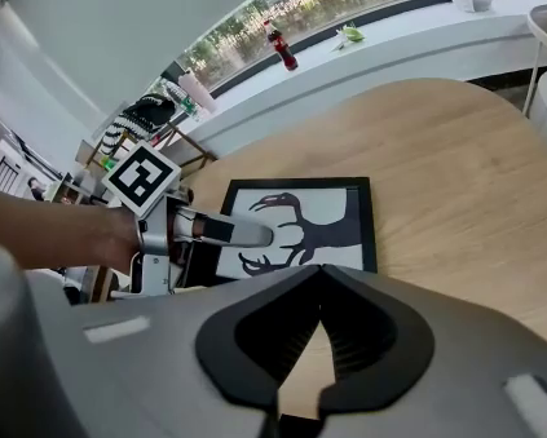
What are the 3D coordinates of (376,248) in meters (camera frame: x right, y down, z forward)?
(0.113, 0.038, 0.202)

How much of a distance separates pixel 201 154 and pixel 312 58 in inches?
39.01

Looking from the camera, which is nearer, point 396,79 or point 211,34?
point 396,79

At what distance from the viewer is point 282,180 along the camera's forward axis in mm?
266

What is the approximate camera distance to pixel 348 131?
29.1cm

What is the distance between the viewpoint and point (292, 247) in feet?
0.764

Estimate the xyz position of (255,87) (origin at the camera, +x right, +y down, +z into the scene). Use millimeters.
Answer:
(-124, -653, 869)

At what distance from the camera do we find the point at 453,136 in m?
0.172

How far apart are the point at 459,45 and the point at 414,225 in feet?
2.736

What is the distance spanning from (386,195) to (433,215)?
0.063 metres

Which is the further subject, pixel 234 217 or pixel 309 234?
pixel 234 217

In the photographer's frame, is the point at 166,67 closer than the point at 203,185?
No

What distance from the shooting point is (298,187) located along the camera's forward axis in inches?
10.02

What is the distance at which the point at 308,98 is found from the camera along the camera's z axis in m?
0.783

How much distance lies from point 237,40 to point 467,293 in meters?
1.438

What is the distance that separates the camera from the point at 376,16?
19.90 inches

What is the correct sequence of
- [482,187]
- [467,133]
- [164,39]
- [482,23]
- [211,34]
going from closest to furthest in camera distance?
[482,187]
[467,133]
[482,23]
[164,39]
[211,34]

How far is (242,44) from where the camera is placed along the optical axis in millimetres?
925

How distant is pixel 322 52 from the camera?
647 millimetres

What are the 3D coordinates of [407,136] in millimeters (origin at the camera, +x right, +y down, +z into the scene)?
(188, -114, 217)

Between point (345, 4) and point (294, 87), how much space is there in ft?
1.861

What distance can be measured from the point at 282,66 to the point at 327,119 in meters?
0.744

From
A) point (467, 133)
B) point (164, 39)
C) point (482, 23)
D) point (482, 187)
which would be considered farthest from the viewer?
point (164, 39)
